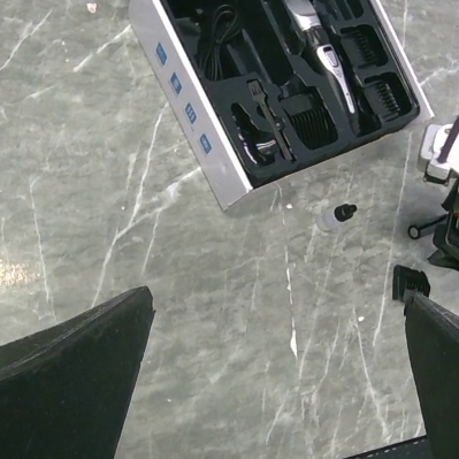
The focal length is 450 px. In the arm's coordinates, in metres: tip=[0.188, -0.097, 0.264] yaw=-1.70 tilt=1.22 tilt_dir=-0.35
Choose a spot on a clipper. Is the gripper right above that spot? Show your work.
Clipper: at (313, 32)
Going straight down, the gripper lands at: (124, 343)
Offset right in the image ≈ 0.144 m
Offset up in the image ≈ 0.324 m
Image right, in the arm's axes = (cos(yaw), sin(yaw)) = (cos(-1.70), sin(-1.70)) = (-0.129, -0.992)
Image up, in the arm's axes = (-sin(yaw), cos(yaw)) = (0.992, -0.129)
Move = offset right × image right + offset up × image up = 0.144 × (-0.129, -0.992) + 0.324 × (0.992, -0.129) = (0.303, -0.185) m
Target = tip + move = (0.188, -0.097) + (0.303, -0.185) = (0.491, -0.282) m
Length of the move = √(0.303² + (-0.185)²) = 0.355 m
Lined up (within 0.02 m)? 0.355 ≥ 0.02, so no
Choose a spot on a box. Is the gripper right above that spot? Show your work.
Box: at (176, 97)
Going straight down, the gripper lands at: (124, 343)
Offset right in the image ≈ 0.017 m
Offset up in the image ≈ 0.220 m
Image right, in the arm's axes = (cos(yaw), sin(yaw)) = (cos(-1.70), sin(-1.70)) = (-0.129, -0.992)
Image up, in the arm's axes = (-sin(yaw), cos(yaw)) = (0.992, -0.129)
Move = offset right × image right + offset up × image up = 0.017 × (-0.129, -0.992) + 0.220 × (0.992, -0.129) = (0.216, -0.045) m
Target = tip + move = (0.188, -0.097) + (0.216, -0.045) = (0.404, -0.142) m
Length of the move = √(0.216² + (-0.045)²) = 0.221 m
Lined up (within 0.02 m)? 0.221 ≥ 0.02, so no
